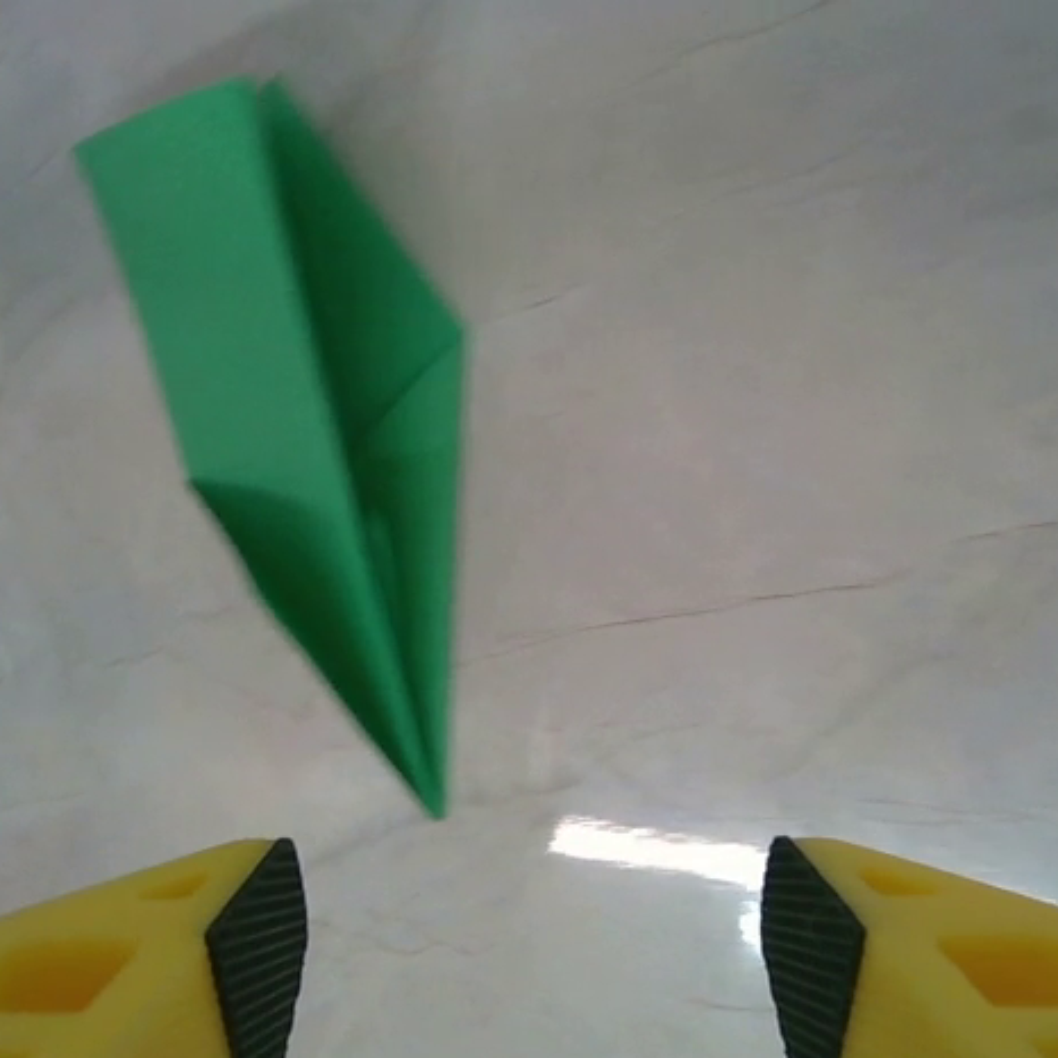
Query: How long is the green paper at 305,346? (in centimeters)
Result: 17.5 centimeters
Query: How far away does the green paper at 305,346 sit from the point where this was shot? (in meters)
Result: 0.214 meters
